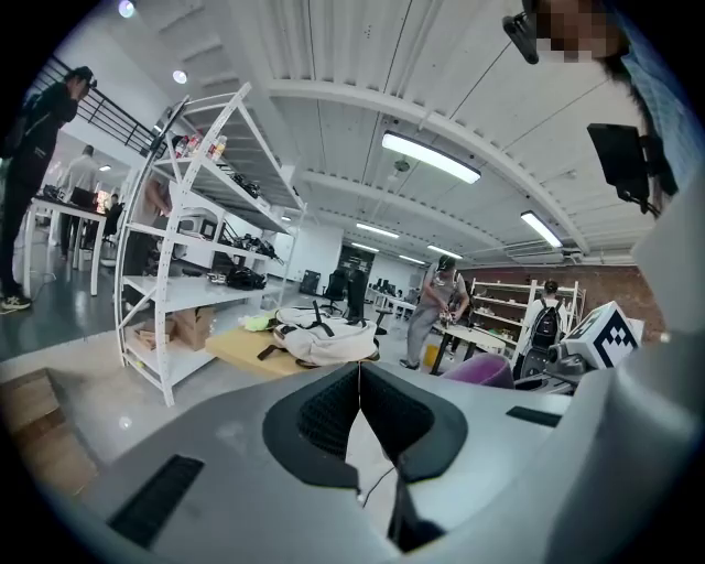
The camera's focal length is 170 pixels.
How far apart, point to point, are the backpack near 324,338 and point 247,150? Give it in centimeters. approx. 161.7 cm
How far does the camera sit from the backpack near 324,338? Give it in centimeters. approx. 52.1 cm
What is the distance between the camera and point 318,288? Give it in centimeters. approx. 566.4 cm
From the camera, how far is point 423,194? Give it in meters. approx. 2.831 m
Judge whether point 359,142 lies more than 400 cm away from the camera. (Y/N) N
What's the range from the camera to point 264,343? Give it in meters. approx. 0.542 m
